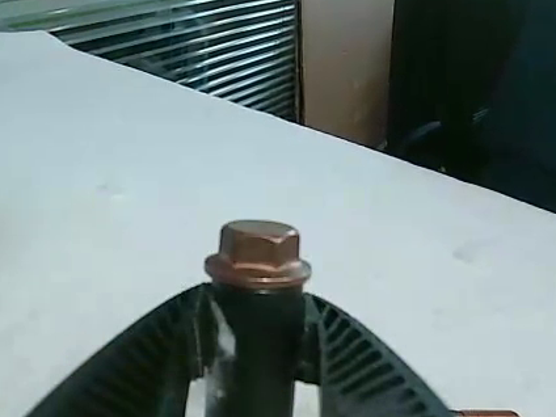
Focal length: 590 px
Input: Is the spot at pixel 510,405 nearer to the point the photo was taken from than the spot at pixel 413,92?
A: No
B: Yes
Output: B
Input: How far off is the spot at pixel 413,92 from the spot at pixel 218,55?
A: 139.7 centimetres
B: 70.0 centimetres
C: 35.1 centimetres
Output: B
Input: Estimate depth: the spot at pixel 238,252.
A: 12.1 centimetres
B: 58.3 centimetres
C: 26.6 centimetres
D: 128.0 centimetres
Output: A
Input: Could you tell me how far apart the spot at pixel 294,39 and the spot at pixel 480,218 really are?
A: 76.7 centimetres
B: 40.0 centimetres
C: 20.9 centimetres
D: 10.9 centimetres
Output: A
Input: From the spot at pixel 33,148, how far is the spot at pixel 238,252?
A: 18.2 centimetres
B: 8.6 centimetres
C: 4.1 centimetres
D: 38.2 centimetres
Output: D
